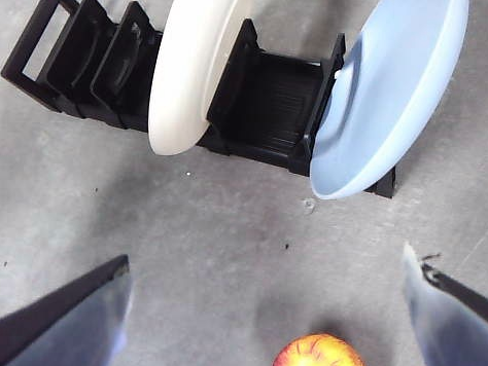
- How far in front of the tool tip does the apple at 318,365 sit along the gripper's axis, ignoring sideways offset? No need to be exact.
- about 14 cm
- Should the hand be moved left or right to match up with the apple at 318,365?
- right
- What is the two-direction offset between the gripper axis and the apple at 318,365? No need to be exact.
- right: 3 cm and down: 17 cm
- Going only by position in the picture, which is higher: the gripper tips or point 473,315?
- the gripper tips
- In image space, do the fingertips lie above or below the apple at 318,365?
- above
